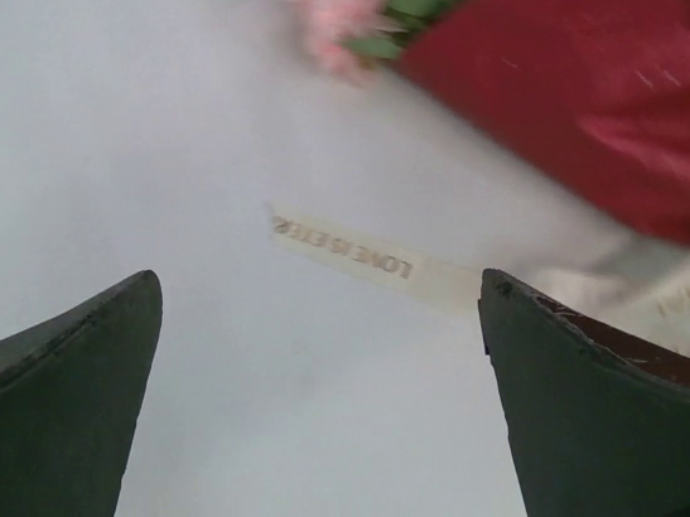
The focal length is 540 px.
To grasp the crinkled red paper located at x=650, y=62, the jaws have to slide right.
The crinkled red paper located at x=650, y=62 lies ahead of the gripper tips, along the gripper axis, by 13.7 centimetres.
